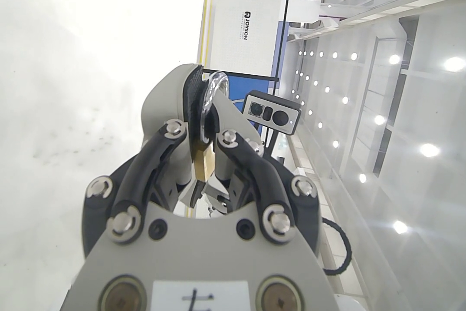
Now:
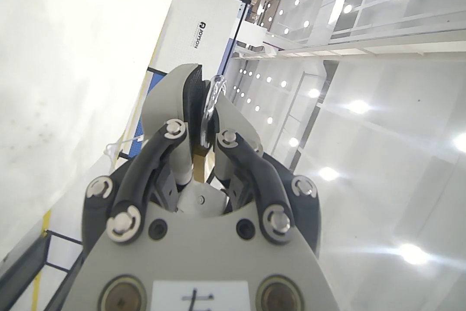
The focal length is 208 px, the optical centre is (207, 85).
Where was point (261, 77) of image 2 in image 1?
[325, 54]
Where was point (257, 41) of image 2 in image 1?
[312, 17]
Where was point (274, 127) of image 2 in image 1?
[352, 107]
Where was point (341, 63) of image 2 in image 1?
[422, 17]
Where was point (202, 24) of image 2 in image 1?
[247, 13]
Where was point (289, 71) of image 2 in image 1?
[358, 41]
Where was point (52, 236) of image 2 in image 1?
hidden
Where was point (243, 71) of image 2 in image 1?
[303, 52]
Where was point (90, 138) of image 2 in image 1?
hidden
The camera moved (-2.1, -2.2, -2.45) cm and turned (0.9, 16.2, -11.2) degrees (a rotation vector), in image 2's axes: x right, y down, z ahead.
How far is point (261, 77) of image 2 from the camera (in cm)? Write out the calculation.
Match in image 1: (325, 54)
Lens distortion: small
Corrected for the turn = (325, 54) rotated by (-0.9, -16.2, 11.2) degrees = (260, 76)
Disparity in x = 260 - 261 = -1 px, too small to triangulate
Estimated depth ~ 695.0 cm
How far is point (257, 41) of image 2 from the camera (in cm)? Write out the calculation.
Match in image 1: (312, 17)
Lens distortion: small
Corrected for the turn = (312, 17) rotated by (-0.9, -16.2, 11.2) degrees = (255, 41)
Disparity in x = 255 - 257 = -2 px, too small to triangulate
Estimated depth ~ 565.4 cm
